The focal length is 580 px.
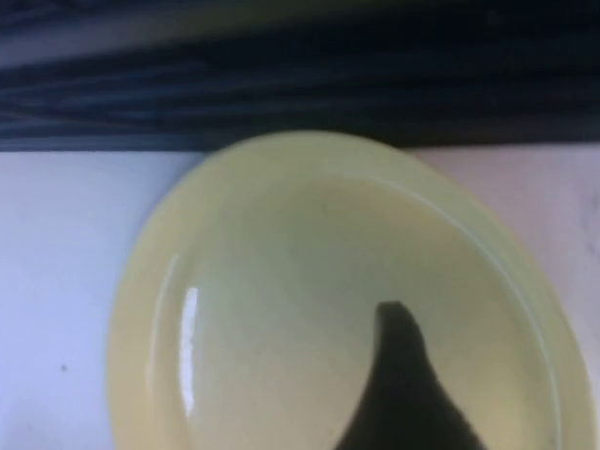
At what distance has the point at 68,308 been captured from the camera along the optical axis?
0.998 feet

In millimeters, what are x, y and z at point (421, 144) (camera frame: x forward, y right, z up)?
(201, 41, 27)

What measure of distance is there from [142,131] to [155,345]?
3.83 inches

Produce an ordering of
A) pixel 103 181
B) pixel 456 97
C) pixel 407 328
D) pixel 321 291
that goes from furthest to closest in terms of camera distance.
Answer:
1. pixel 103 181
2. pixel 321 291
3. pixel 456 97
4. pixel 407 328

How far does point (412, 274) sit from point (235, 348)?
8.6 centimetres

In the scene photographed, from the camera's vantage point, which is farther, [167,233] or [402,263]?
[167,233]

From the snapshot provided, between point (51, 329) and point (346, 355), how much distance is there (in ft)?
0.578

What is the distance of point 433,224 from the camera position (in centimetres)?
20.2

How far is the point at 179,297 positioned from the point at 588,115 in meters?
0.178

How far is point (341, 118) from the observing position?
0.669 ft

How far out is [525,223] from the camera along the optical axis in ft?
0.612

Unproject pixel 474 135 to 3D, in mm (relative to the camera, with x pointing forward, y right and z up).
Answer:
(189, 56, 28)

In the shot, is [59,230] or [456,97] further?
[59,230]

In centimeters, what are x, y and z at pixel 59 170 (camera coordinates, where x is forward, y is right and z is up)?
(30.8, -12.7, 2.9)

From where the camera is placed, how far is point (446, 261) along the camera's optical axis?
200mm

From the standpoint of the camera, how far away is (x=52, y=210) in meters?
0.311

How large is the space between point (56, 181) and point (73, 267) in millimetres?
47

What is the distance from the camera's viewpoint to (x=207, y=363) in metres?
0.255

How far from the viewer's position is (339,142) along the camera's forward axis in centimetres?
20.5

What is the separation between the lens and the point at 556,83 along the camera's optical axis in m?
0.160

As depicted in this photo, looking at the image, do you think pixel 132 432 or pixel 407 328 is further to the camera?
pixel 132 432

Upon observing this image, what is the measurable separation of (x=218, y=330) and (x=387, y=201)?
96 mm

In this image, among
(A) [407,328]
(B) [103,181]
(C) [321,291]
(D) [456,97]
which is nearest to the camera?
(A) [407,328]
